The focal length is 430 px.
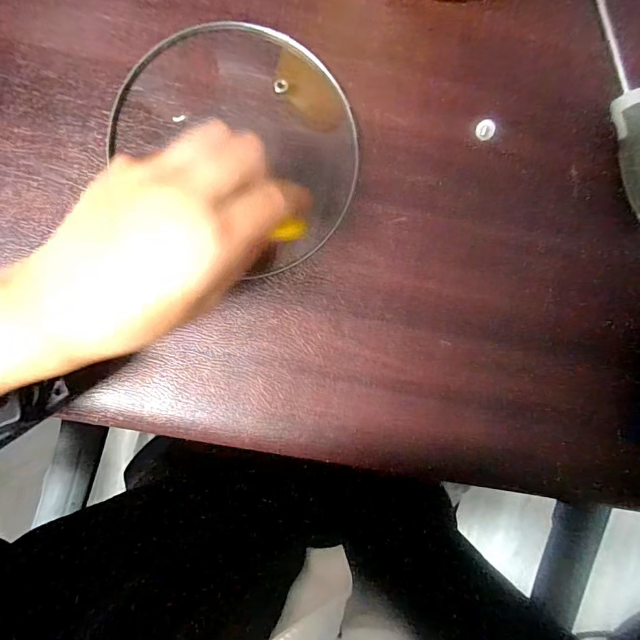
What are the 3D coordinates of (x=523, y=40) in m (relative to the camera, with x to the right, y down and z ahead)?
(0.137, -0.186, 0.312)

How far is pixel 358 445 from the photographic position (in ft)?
1.00

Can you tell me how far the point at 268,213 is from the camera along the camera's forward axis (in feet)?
0.65

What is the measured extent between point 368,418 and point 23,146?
0.947 feet

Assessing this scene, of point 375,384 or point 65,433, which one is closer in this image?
point 375,384

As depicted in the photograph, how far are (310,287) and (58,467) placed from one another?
29.7cm

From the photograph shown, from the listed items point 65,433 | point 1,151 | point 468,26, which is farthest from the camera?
point 65,433

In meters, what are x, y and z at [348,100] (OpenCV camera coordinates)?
(0.018, -0.144, 0.302)

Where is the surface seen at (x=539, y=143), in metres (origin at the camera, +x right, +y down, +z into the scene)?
(0.152, -0.121, 0.316)

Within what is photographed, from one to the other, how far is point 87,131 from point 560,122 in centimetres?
31.6

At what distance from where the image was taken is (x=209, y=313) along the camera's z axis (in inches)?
11.51

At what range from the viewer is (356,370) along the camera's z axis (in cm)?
30.3

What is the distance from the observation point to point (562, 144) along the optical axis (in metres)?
0.32

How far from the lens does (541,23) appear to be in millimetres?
311

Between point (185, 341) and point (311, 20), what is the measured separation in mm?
228

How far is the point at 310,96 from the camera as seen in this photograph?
30.4 cm

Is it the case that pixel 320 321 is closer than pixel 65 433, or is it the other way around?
pixel 320 321

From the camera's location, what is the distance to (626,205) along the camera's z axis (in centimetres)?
31.4

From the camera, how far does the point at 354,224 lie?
0.988 feet

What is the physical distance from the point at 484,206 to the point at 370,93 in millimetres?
109

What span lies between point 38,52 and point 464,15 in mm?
279

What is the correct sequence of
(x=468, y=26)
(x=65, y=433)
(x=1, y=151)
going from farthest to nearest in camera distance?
(x=65, y=433) > (x=468, y=26) > (x=1, y=151)
